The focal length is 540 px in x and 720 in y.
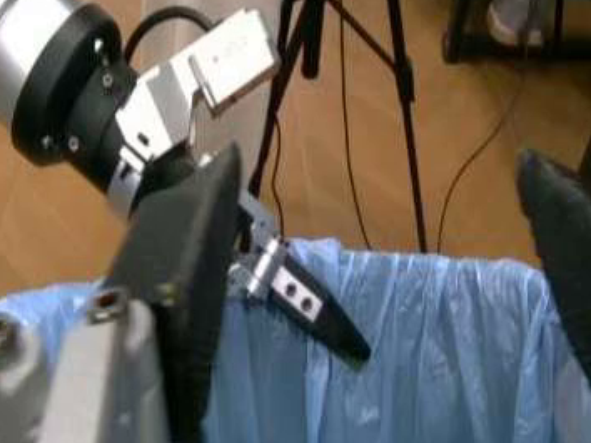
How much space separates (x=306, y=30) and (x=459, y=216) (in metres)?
0.796

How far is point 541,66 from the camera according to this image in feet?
6.974

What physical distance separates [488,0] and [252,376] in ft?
6.748

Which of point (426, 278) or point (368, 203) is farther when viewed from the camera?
point (368, 203)

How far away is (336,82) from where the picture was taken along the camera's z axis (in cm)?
189.9

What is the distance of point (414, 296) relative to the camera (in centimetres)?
32.6

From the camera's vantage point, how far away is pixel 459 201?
158.9 cm

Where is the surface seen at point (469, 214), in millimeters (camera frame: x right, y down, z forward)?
(513, -16, 1560)

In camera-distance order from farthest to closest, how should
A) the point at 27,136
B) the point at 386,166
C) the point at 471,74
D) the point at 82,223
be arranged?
the point at 471,74 > the point at 386,166 > the point at 82,223 > the point at 27,136

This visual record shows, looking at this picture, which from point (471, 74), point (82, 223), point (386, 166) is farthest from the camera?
point (471, 74)

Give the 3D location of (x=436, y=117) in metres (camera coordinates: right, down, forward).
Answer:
(0.489, -0.268, 1.830)

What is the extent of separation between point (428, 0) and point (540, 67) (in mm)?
543

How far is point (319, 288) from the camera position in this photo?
1.071 feet

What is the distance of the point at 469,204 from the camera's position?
1.587 metres

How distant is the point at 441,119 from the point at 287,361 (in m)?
1.616

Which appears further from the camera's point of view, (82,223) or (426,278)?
(82,223)

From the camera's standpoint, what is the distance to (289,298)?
1.059ft

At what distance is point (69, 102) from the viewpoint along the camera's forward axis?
0.304m

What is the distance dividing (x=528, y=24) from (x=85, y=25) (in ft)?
6.437

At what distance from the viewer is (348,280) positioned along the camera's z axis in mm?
333

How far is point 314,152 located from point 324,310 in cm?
135.4

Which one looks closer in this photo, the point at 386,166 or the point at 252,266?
the point at 252,266

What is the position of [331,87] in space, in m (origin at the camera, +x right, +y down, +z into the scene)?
(0.130, -0.352, 1.877)
